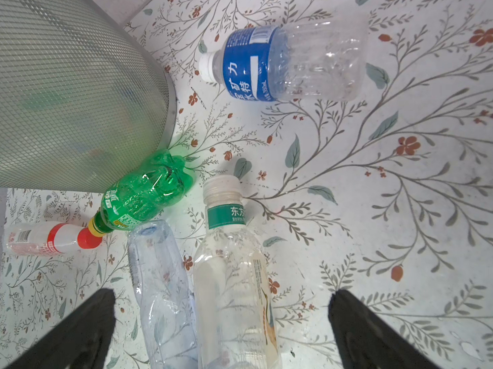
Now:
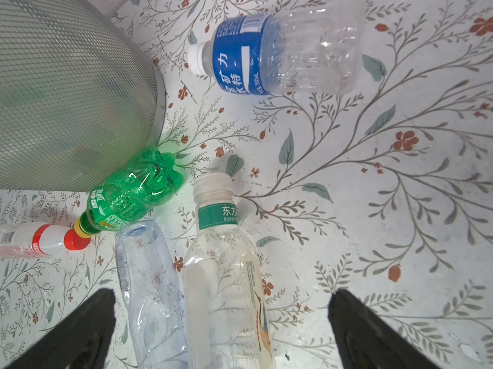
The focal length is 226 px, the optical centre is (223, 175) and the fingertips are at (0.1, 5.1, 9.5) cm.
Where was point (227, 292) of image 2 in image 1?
[234, 290]
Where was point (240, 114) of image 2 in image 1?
[248, 119]
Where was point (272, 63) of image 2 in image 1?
[280, 72]
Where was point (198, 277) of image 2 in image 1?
[207, 275]
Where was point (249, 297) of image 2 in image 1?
[256, 295]
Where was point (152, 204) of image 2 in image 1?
[163, 204]
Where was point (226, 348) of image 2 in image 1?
[234, 344]
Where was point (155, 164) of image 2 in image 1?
[166, 166]
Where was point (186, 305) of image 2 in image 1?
[195, 302]
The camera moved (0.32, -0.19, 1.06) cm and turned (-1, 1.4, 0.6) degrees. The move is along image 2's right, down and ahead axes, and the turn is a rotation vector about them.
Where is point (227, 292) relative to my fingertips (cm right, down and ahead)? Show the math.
Match in image 1: (234, 290)
Lens distortion: small
Corrected for the turn = (234, 290) rotated by (1, -1.4, -0.6) degrees = (230, 285)
Parallax in y = 285 - 292 = -7 px, too small to triangulate
Estimated depth: about 17.6 cm
Right of the camera: about 0.3 cm
Down from the camera: about 8.5 cm
Offset = (right, down, depth) - fingertips = (0.3, 8.5, 17.6) - (0.1, 5.1, 9.5) = (0.2, 3.4, 8.1) cm
Would the fingertips close on that exact spot? no
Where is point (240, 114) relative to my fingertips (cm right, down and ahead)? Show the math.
Match in image 1: (248, 119)
Lens distortion: small
Corrected for the turn = (248, 119) rotated by (1, -1.4, -0.6) degrees = (242, 115)
Parallax in x = 242 - 240 = 2 px, too small to triangulate
Estimated depth: about 25.4 cm
Right of the camera: about 1.9 cm
Down from the camera: about -6.5 cm
Offset = (right, down, depth) - fingertips = (1.9, -6.5, 25.4) - (0.1, 5.1, 9.5) = (1.8, -11.6, 15.9) cm
Would the fingertips close on that exact spot? no
